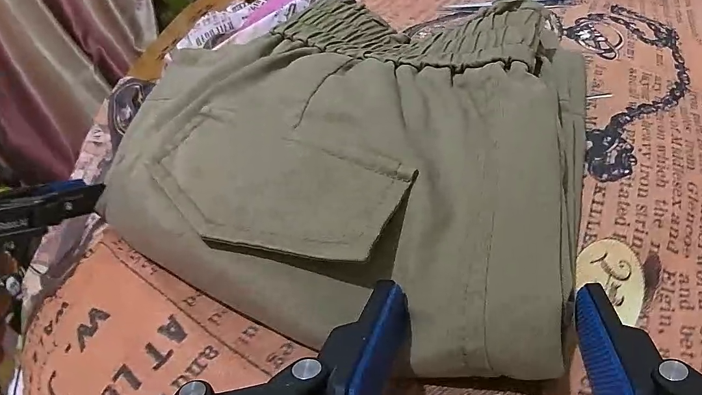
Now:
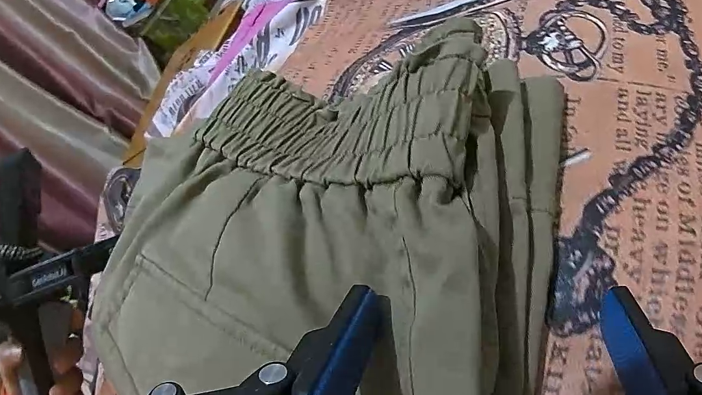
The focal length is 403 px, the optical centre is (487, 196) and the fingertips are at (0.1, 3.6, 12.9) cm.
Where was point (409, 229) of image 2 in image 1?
[499, 89]
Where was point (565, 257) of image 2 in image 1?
[600, 140]
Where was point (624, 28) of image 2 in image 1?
[635, 38]
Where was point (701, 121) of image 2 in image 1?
[684, 96]
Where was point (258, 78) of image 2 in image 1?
[340, 0]
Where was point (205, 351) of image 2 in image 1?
[288, 167]
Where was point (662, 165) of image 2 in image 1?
[659, 110]
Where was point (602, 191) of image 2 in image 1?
[622, 113]
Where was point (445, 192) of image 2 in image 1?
[527, 72]
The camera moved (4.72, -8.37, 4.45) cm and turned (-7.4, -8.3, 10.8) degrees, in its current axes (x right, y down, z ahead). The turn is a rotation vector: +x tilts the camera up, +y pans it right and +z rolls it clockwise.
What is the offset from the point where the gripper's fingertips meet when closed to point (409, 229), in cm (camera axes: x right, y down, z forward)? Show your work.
Match in image 1: (499, 89)
Lens distortion: small
Corrected for the turn = (499, 89) rotated by (7.4, 8.3, -10.8) degrees = (533, 24)
Disparity in y = 24 - 229 = -205 px
Pixels from centre = 24 - 196 = -172 px
Depth = (focal length · move down - pixels from centre · move ahead) / disparity = (403 · (-8.37) - (-172) · 4.45) / (-205) = (-3373.11 - (-765.4)) / (-205) = -2607.71 / (-205) = 12.7 cm
Right of the camera = (x - centre x) · depth / focal length = (409 - 487) · 12.7 / 403 = -2.5 cm
Down from the camera = (y - centre y) · depth / focal length = (229 - 196) · 12.7 / 403 = 1.0 cm
Offset = (right, down, depth) - fingertips = (-2.5, 1.0, 12.7) - (0.1, 3.6, 12.9) = (-2.6, -2.6, -0.2) cm
Between the fingers? no
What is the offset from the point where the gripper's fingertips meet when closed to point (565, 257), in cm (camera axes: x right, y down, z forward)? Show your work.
Match in image 1: (600, 140)
Lens distortion: small
Corrected for the turn = (600, 140) rotated by (7.4, 8.3, -10.8) degrees = (652, 53)
Disparity in y = 53 - 257 = -204 px
Pixels from centre = 53 - 196 = -143 px
Depth = (focal length · move down - pixels from centre · move ahead) / disparity = (403 · (-8.37) - (-143) · 4.45) / (-204) = (-3373.11 - (-636.35)) / (-204) = -2736.76 / (-204) = 13.4 cm
Right of the camera = (x - centre x) · depth / focal length = (565 - 487) · 13.4 / 403 = 2.6 cm
Down from the camera = (y - centre y) · depth / focal length = (257 - 196) · 13.4 / 403 = 2.0 cm
Offset = (right, down, depth) - fingertips = (2.6, 2.0, 13.4) - (0.1, 3.6, 12.9) = (2.5, -1.6, 0.5) cm
Between the fingers? maybe
